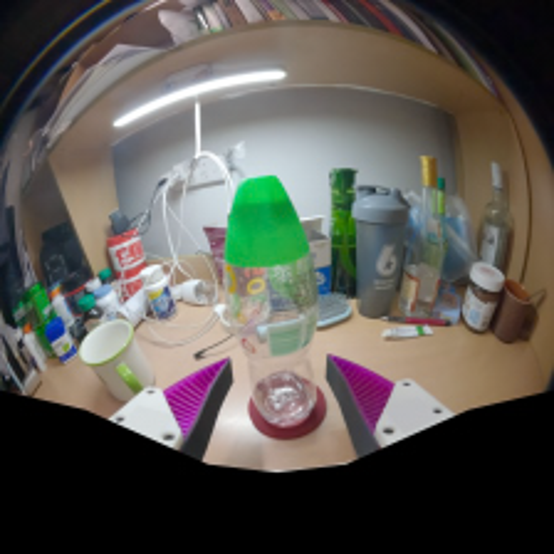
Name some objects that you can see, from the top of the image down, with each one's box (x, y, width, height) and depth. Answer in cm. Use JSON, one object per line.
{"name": "clear bottle with gold cap", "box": [398, 156, 47, 161], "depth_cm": 30.2}
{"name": "green glass bottle", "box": [329, 168, 27, 129], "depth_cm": 34.3}
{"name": "clear bottle with green cap", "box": [225, 176, 92, 252], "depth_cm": 12.1}
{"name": "clear bottle with green cap", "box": [418, 178, 30, 139], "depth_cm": 27.0}
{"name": "gray shaker bottle", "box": [351, 185, 60, 134], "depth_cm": 26.5}
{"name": "red canister", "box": [106, 228, 40, 74], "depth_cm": 42.9}
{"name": "clear bottle with green cap", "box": [99, 267, 15, 17], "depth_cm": 41.9}
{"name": "white and green mug", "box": [79, 319, 77, 84], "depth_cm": 24.5}
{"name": "white tube", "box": [381, 326, 52, 13], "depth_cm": 30.0}
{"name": "dark red coaster", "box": [247, 388, 79, 52], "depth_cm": 18.4}

